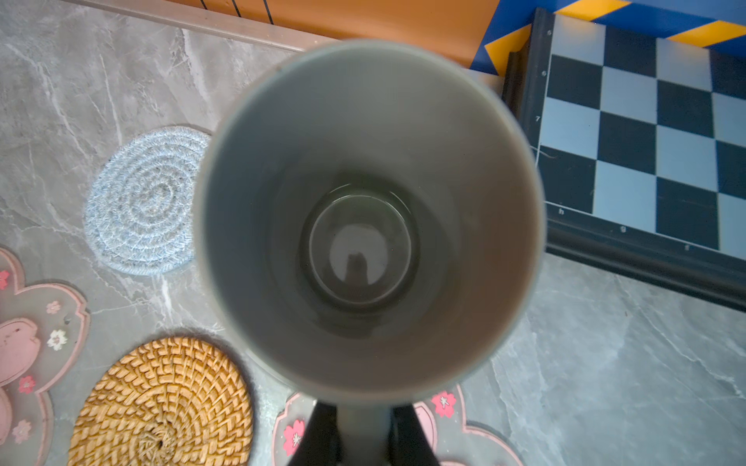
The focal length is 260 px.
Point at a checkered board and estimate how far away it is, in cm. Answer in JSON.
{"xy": [642, 133], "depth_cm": 17.0}
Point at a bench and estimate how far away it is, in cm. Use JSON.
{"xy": [605, 363], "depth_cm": 17.0}
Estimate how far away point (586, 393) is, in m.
0.166
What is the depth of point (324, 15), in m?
0.247
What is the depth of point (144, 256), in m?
0.181
